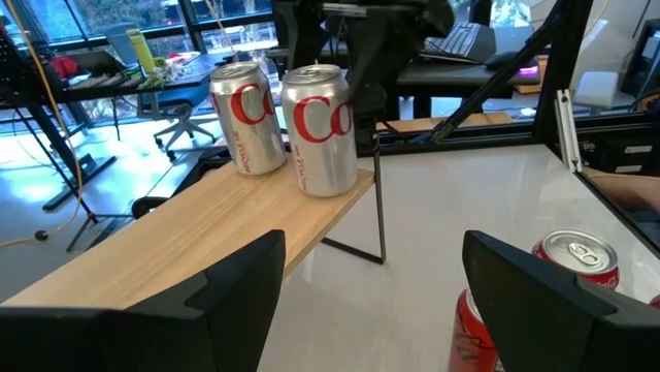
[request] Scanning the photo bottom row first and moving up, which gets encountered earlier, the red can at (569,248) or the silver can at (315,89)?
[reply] the red can
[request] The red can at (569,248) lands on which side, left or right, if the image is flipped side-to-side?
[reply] left
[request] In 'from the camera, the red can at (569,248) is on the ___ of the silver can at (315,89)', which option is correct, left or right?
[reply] right
